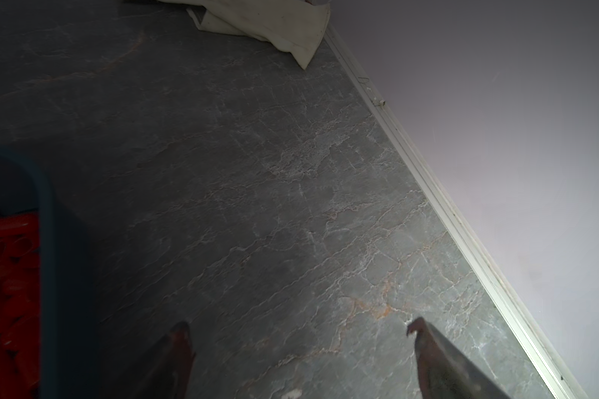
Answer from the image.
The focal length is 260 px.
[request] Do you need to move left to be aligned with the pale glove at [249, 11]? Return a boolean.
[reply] true
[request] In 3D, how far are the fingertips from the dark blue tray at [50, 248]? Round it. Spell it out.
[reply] thirteen centimetres
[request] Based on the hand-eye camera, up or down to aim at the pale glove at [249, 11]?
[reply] up
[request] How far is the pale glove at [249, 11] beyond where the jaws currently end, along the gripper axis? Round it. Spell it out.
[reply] thirty centimetres
